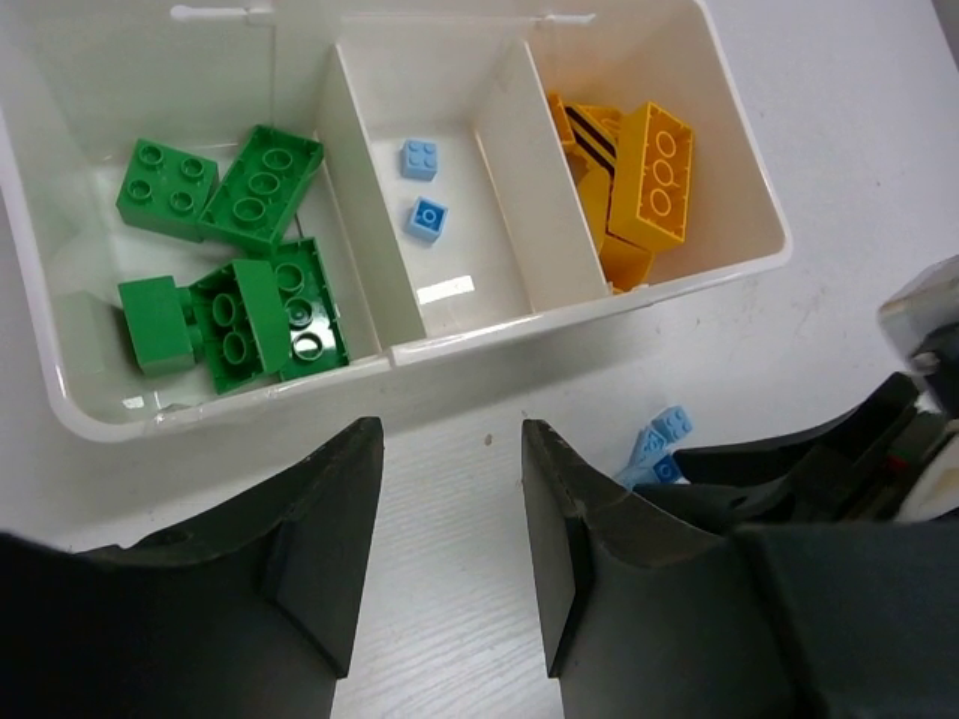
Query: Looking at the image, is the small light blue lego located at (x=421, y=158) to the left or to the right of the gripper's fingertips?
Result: left
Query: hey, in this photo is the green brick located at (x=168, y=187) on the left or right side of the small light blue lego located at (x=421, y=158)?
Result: left
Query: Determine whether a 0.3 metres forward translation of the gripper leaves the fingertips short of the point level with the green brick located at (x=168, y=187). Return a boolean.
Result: false
